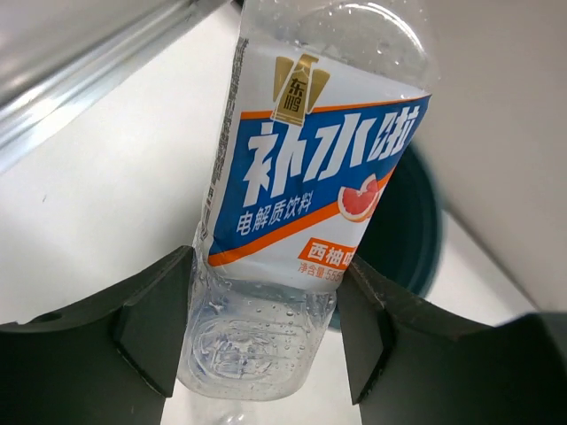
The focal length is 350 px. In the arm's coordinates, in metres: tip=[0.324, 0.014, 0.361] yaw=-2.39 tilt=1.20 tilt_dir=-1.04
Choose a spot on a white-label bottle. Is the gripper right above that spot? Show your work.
White-label bottle: pixel (310, 169)
Spot straight below the gripper: (264, 254)
Error right in the picture ≈ -0.013 m (measured parallel to the ground, though from here the point appears right of the landing spot)
Error up in the picture ≈ 0.017 m
Picture right, in the arm's axes = (cos(yaw), sin(yaw)) = (cos(-2.39), sin(-2.39)) = (-0.731, -0.683)
Picture up, in the arm's axes = (-sin(yaw), cos(yaw)) = (0.683, -0.731)
Move = error right × picture right + error up × picture up = -0.013 × (-0.731, -0.683) + 0.017 × (0.683, -0.731) = (0.021, -0.004) m
Target = tip + move = (0.324, 0.014) + (0.021, -0.004) = (0.345, 0.010) m
Length of the move = √(0.021² + (-0.004)²) = 0.021 m
Lined up (within 0.02 m)? 0.021 ≥ 0.02, so no
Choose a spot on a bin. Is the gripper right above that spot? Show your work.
Bin: pixel (415, 231)
Spot straight below the gripper: (264, 254)
Error right in the picture ≈ 0.244 m
Error up in the picture ≈ 0.058 m
Picture right, in the arm's axes = (cos(yaw), sin(yaw)) = (cos(-2.39), sin(-2.39)) = (-0.731, -0.683)
Picture up, in the arm's axes = (-sin(yaw), cos(yaw)) = (0.683, -0.731)
Move = error right × picture right + error up × picture up = 0.244 × (-0.731, -0.683) + 0.058 × (0.683, -0.731) = (-0.139, -0.209) m
Target = tip + move = (0.324, 0.014) + (-0.139, -0.209) = (0.185, -0.195) m
Length of the move = √((-0.139)² + (-0.209)²) = 0.251 m
Lined up (within 0.02 m)? 0.251 ≥ 0.02, so no
